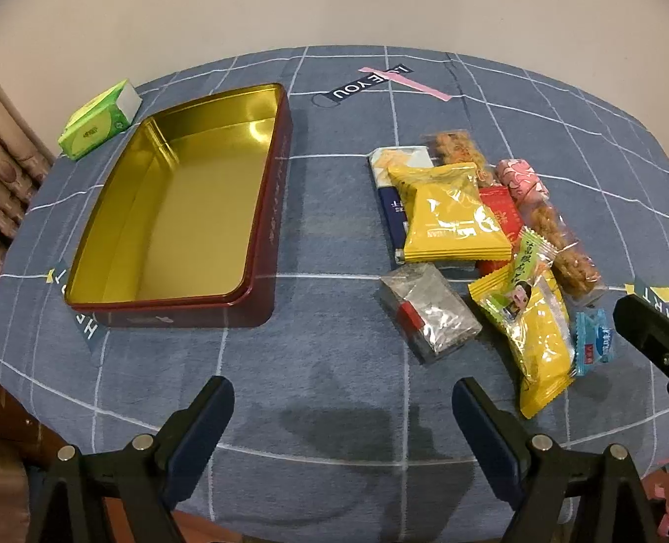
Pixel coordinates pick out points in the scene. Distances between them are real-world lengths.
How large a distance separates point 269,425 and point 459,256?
0.175 meters

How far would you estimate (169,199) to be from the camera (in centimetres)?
27.8

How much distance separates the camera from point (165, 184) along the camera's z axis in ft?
0.949

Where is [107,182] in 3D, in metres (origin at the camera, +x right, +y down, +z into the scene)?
(-0.241, -0.099, 0.247)

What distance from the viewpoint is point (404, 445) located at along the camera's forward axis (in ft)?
0.562

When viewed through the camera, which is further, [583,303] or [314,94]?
[314,94]

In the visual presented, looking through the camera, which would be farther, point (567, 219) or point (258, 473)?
point (567, 219)

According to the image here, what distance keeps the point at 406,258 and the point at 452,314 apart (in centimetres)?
4.8

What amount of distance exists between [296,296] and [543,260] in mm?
186

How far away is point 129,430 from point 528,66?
2.473ft

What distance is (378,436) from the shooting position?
175 millimetres

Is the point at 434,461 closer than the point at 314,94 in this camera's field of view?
Yes

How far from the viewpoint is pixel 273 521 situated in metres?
0.151

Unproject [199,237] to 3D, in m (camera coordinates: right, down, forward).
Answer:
(-0.121, -0.032, 0.253)

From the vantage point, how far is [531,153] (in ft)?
0.923

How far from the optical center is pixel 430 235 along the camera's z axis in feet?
0.660

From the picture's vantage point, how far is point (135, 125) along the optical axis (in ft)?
1.193
